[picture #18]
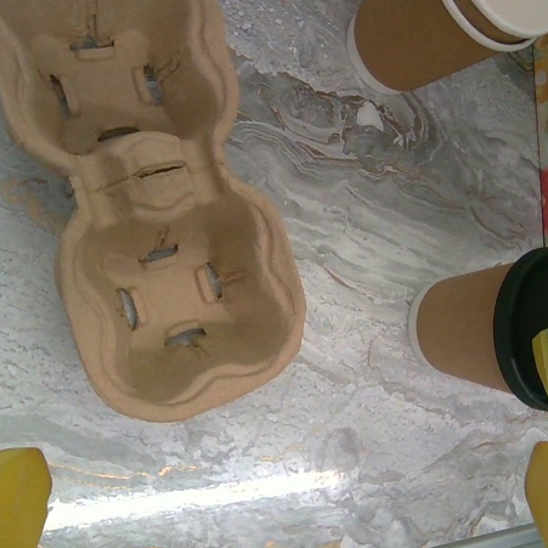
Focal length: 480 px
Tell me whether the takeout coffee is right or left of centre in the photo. Right
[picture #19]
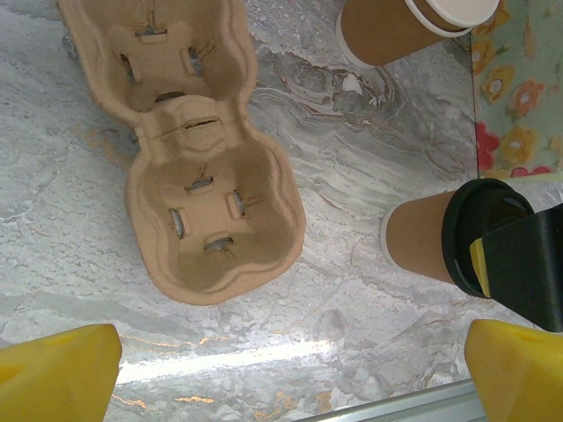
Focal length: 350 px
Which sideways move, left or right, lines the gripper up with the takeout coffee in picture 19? Right
